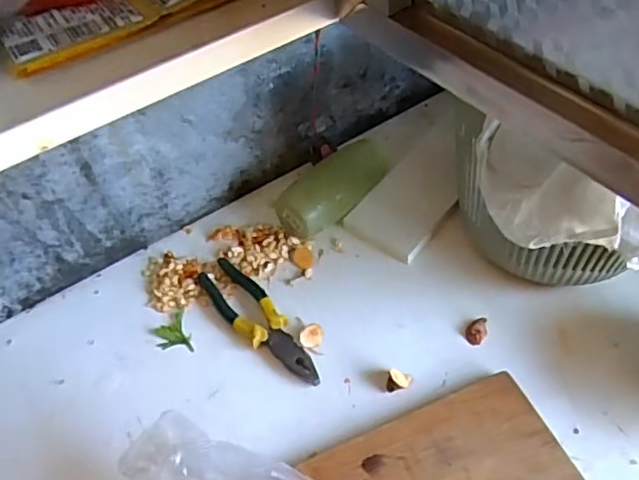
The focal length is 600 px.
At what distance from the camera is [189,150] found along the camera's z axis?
719mm

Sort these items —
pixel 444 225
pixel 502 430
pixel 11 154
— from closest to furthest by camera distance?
pixel 11 154 < pixel 502 430 < pixel 444 225

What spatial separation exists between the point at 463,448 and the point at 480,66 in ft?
1.346

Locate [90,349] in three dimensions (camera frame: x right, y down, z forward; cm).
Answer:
(-26.3, 12.6, 69.3)

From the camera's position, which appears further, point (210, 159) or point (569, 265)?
point (210, 159)

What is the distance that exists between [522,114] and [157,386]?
521mm

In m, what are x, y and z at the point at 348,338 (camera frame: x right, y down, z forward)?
(0.033, 0.110, 0.676)

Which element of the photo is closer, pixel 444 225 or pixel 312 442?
pixel 312 442

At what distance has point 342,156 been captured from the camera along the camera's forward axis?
0.770m

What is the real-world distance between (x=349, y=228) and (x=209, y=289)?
0.620 ft

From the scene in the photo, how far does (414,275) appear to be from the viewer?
0.709 meters

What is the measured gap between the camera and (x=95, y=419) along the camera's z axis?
63.2 centimetres

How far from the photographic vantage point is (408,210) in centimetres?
79.3

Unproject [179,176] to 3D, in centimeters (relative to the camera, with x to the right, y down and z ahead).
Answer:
(-17.0, -7.8, 73.5)

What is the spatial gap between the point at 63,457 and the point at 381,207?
0.477 metres

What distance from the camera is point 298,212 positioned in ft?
2.409

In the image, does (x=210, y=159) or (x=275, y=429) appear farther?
(x=210, y=159)

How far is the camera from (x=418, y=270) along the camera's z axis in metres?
0.710

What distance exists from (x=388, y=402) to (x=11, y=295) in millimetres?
454

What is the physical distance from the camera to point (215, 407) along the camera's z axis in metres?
0.631

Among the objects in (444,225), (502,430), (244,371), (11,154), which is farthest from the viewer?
(444,225)

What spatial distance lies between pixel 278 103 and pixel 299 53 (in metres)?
0.067

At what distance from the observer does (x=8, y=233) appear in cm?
64.8
